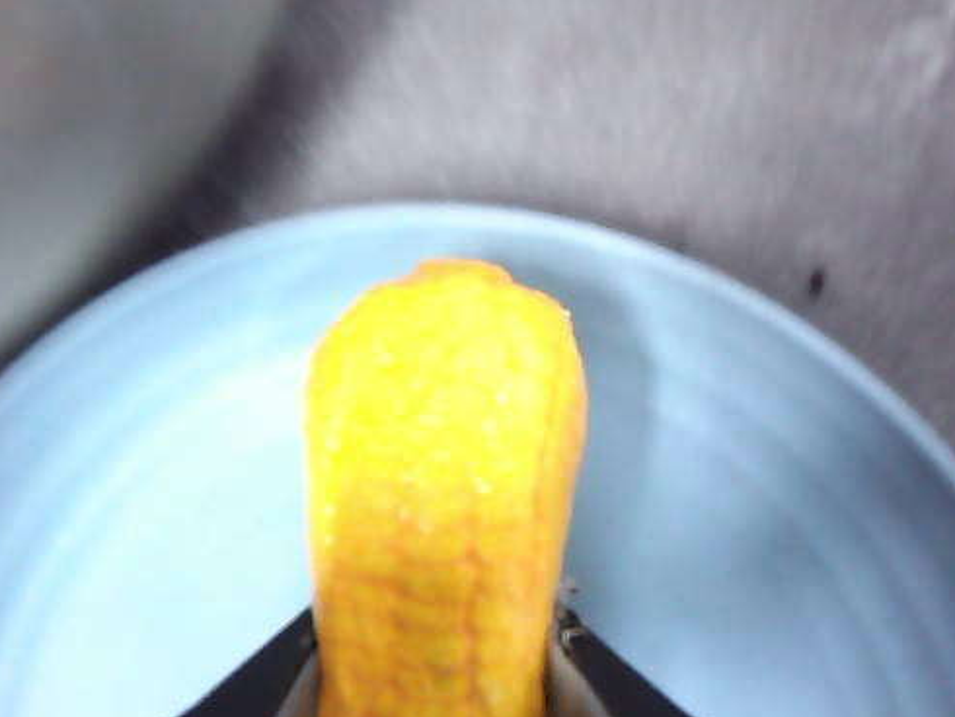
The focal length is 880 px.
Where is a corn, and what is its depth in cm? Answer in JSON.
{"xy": [443, 560], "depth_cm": 10.9}
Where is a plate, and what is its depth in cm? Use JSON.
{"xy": [90, 581], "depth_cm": 16.5}
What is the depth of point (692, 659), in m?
0.14
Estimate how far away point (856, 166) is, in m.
0.16
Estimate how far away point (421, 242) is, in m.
0.15
